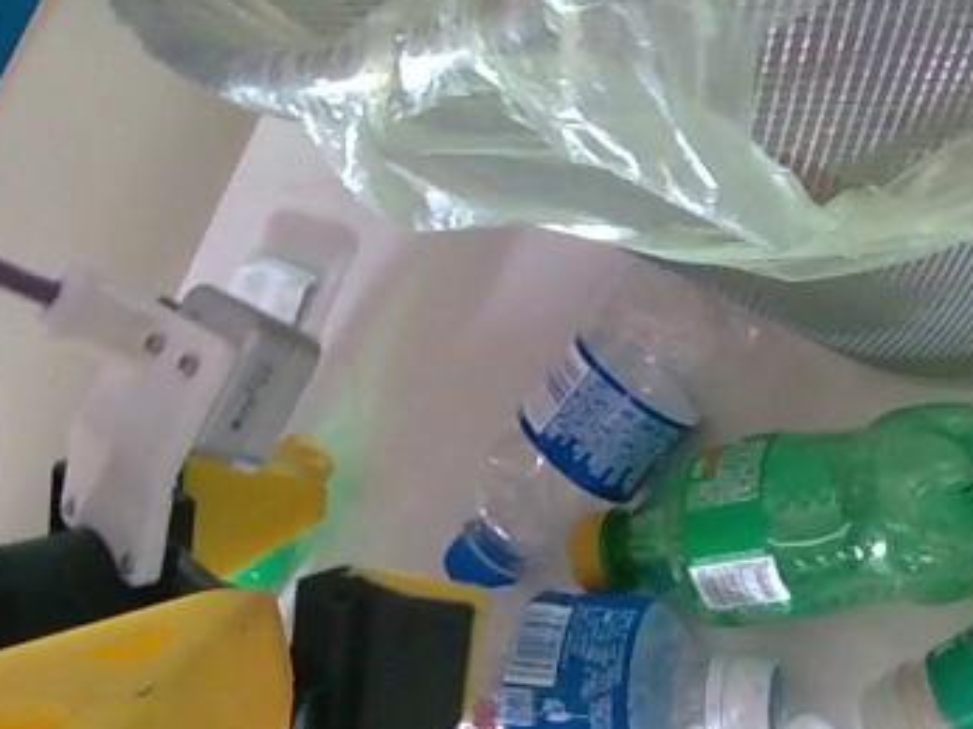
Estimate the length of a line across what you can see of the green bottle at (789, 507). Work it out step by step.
True span ≈ 5.7 cm
Opposite edges: (782, 435), (801, 614)
Span in the image = √((801 - 782)² + (614 - 435)²) = 180 px
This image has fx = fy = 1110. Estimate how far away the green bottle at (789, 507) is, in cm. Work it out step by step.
Depth = focal length × true span / span in the image = 1110 × 5.7 / 180 = 35.1 cm
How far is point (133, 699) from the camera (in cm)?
7.1
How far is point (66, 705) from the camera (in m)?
0.071
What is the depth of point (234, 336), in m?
0.296
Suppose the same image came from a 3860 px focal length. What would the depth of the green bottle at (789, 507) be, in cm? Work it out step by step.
Depth = focal length × true span / span in the image = 3860 × 5.7 / 180 = 122.2 cm
